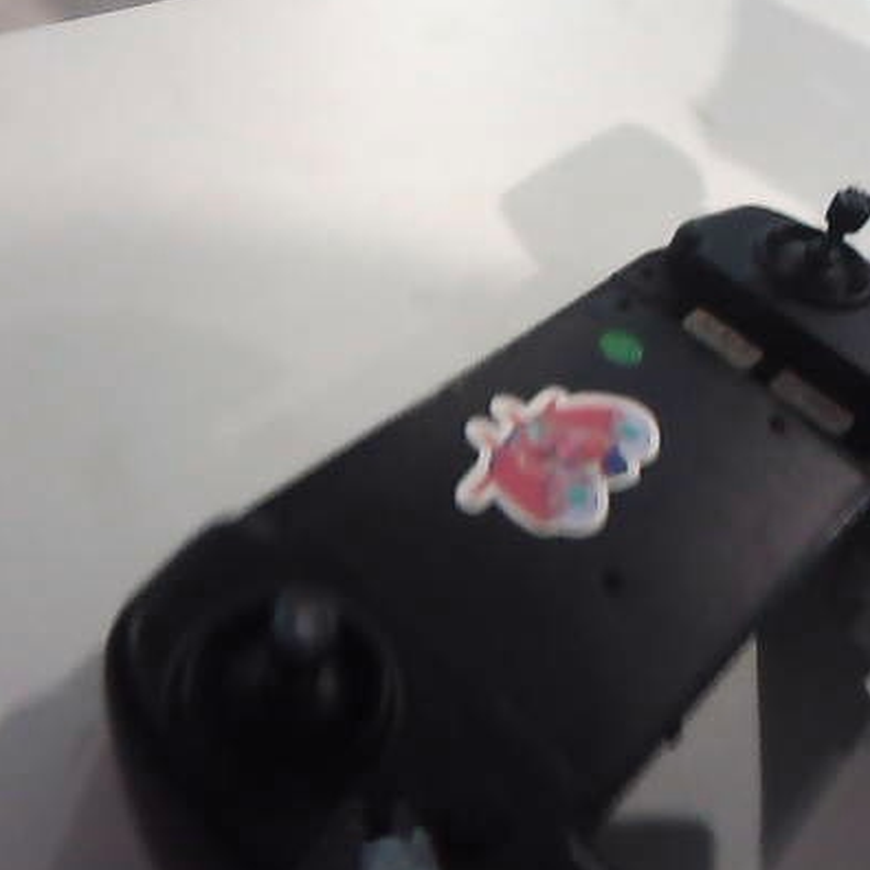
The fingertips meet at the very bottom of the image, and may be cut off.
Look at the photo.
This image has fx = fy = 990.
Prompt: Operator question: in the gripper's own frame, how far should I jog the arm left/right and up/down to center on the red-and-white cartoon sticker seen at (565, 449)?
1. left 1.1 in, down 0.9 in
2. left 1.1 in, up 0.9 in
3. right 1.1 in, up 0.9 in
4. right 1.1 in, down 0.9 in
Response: 4.

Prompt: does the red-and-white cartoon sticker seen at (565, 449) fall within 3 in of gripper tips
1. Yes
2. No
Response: 2.

